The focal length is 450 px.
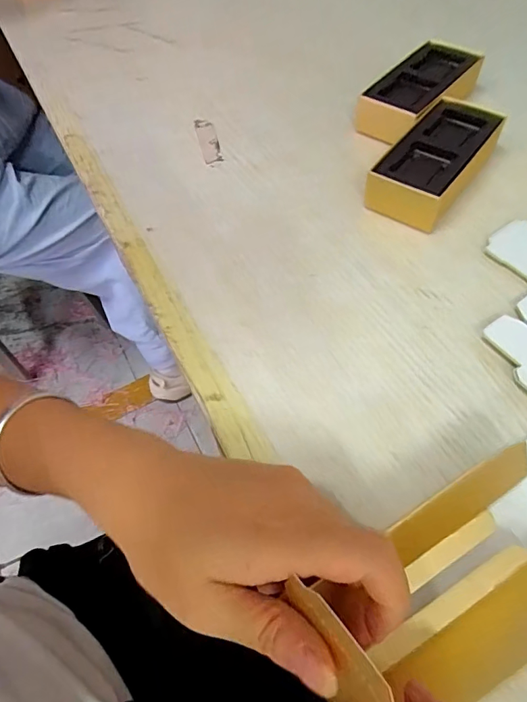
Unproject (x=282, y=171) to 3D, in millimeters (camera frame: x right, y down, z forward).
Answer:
(16, -148, 371)

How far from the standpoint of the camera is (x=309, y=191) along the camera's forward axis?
35.5cm

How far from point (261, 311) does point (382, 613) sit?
7.64 inches

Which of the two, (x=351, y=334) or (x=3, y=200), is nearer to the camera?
(x=351, y=334)

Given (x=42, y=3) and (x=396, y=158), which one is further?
(x=42, y=3)

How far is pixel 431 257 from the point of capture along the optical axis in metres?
0.313

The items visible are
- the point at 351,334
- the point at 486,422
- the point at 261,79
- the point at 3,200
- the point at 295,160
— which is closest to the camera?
the point at 486,422

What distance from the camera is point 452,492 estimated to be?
204mm

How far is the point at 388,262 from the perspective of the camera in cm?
31.5

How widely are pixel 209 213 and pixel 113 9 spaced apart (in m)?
0.381

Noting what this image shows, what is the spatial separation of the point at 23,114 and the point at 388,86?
0.702 meters

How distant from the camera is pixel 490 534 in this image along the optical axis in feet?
0.708

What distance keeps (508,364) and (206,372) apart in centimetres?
17.7

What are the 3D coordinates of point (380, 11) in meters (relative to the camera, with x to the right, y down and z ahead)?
(0.139, -0.404, 0.539)

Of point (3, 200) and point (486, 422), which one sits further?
point (3, 200)

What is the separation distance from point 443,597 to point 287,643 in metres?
0.082

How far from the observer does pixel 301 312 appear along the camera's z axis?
30.0cm

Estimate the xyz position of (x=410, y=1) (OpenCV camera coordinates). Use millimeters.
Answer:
(181, -431, 557)

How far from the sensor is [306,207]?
0.348 meters

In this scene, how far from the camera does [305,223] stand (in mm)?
340

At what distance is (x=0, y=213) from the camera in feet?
2.300

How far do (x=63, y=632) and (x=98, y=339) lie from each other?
1.025 meters

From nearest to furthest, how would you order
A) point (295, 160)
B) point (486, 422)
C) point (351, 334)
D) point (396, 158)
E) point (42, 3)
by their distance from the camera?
1. point (486, 422)
2. point (351, 334)
3. point (396, 158)
4. point (295, 160)
5. point (42, 3)
